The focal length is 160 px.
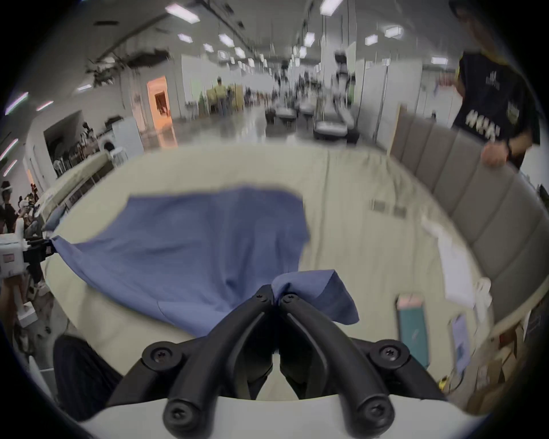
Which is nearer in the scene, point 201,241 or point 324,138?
point 201,241

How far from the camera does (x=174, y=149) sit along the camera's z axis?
2.974ft

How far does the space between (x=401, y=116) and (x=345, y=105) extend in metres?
1.628

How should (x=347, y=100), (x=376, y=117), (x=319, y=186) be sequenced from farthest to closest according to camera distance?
1. (x=376, y=117)
2. (x=347, y=100)
3. (x=319, y=186)

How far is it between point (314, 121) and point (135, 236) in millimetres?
4917

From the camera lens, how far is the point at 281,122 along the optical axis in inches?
128.85

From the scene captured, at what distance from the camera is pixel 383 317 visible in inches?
8.48

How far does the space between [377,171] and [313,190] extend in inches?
16.17

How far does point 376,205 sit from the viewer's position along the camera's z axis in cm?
45.3

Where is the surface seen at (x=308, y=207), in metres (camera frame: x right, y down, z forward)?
(0.093, -0.034, 0.439)

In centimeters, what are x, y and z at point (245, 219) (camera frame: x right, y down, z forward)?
(-6.9, -0.2, 38.4)

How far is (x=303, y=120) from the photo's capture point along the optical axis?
4039mm

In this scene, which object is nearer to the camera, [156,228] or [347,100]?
[156,228]

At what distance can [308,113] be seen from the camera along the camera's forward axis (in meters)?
3.986

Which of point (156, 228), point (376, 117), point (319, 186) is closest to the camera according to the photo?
point (156, 228)

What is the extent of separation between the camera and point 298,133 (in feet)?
9.276

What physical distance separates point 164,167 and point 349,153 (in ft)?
3.251

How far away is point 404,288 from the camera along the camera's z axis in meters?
0.250

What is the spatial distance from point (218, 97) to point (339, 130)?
4.980 m

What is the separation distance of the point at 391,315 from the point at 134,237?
24.86 inches

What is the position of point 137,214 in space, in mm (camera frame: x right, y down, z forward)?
(-448, -18, 409)

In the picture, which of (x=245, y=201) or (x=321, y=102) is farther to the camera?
(x=321, y=102)

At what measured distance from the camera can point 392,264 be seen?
29.7 cm
